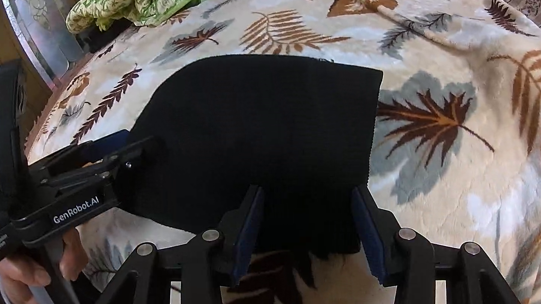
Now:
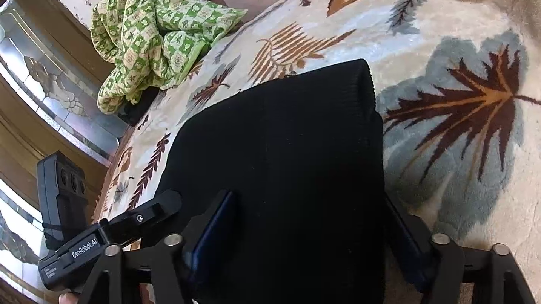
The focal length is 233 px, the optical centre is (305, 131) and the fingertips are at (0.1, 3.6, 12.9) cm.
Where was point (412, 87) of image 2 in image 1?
[389, 96]
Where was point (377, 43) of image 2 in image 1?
[368, 55]
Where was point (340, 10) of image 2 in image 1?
[340, 16]
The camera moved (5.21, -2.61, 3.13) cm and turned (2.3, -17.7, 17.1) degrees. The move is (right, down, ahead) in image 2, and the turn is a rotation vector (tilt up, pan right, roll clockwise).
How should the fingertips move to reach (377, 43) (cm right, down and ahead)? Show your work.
Match in image 1: (368, 55)
Lens distortion: too large to triangulate
Depth by eye ≈ 20.0 cm
Right of the camera ≈ 6.8 cm
Down from the camera ≈ -8.3 cm
From the fingertips = (right, down, depth) - fingertips = (6.8, -8.3, 20.0) - (0.1, 3.6, 12.9) = (6.7, -11.9, 7.1) cm
If I closed now, would that point be between the fingertips? no
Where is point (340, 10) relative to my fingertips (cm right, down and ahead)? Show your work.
Match in image 1: (340, 16)
Lens distortion: too large to triangulate
Depth by eye ≈ 28.3 cm
Right of the camera ≈ 4.8 cm
Down from the camera ≈ -16.5 cm
From the fingertips = (right, down, depth) - fingertips = (4.8, -16.5, 28.3) - (0.1, 3.6, 12.9) = (4.7, -20.1, 15.4) cm
If I closed now, would that point be between the fingertips? no
